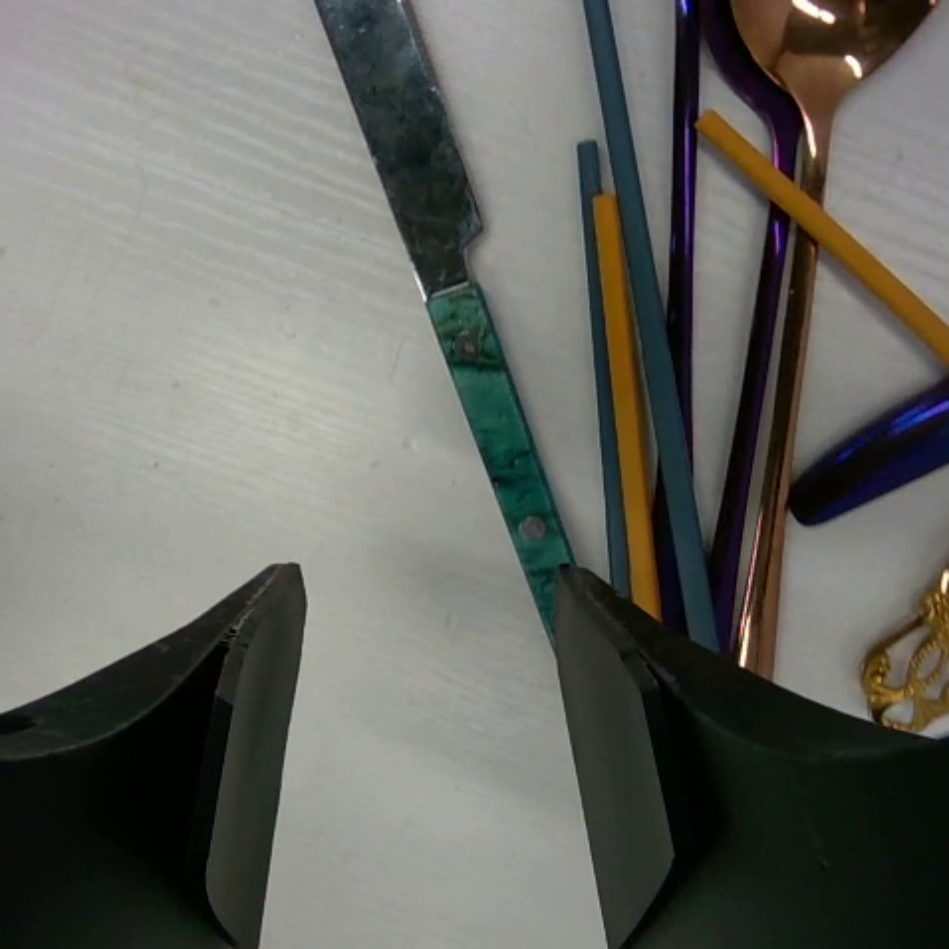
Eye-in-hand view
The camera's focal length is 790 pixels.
From the camera's view, does the dark blue handle @ (936,427) sit left or right of the gripper? Right
Keeping the serrated knife @ (376,40) where it is, which way must the dark blue handle @ (936,427) be moved to reach it, right or left? Left
Would the spoon @ (816,48) come within reach after the fingertips travel 4.8 cm straight toward it? (yes/no) No
